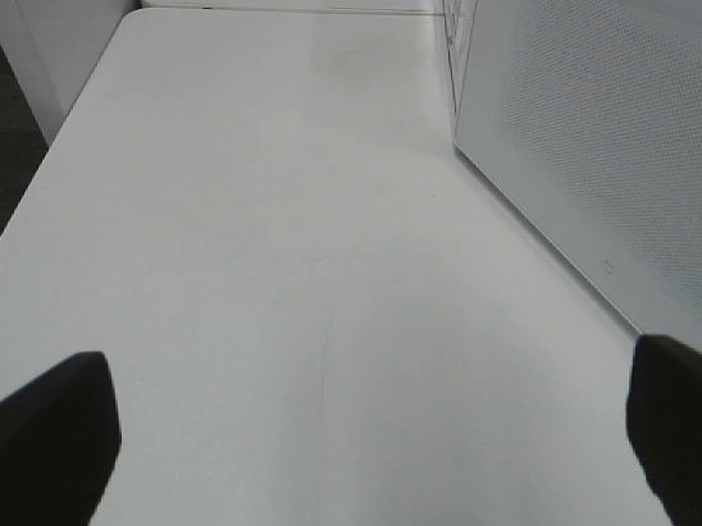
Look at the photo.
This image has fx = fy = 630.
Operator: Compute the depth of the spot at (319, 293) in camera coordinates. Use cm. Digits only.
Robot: 44.7
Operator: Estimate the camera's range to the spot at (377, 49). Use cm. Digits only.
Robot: 63.9
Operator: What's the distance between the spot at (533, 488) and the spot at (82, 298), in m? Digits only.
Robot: 0.315
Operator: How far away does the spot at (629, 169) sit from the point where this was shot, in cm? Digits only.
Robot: 36.8
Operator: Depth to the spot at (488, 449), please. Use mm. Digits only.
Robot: 377
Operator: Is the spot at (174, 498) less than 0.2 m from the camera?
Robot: no
